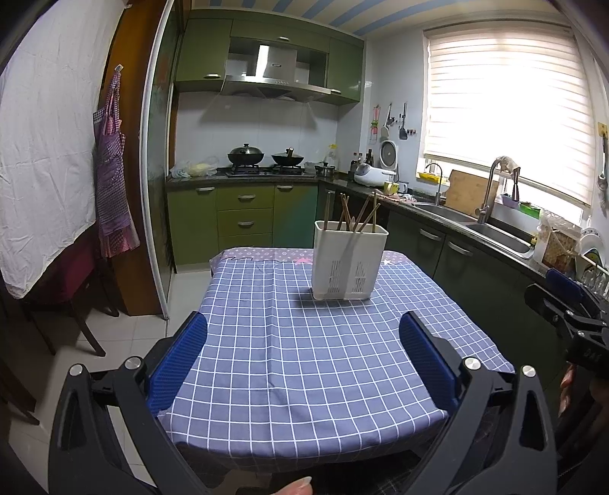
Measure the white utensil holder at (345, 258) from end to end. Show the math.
True size ≈ 14.3 cm
Edges: (312, 259), (380, 263)
Apparent size = sqrt((380 - 312)^2 + (263 - 259)^2) = 68 px
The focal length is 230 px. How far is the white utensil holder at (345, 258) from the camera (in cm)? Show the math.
Depth = focal length * true size / apparent size = 230 * 14.3 / 68 = 48.4 cm
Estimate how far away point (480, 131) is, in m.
1.093
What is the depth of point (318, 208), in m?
2.060
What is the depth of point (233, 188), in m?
1.740
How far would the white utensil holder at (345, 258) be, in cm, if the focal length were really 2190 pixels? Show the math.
Depth = focal length * true size / apparent size = 2190 * 14.3 / 68 = 460.5 cm
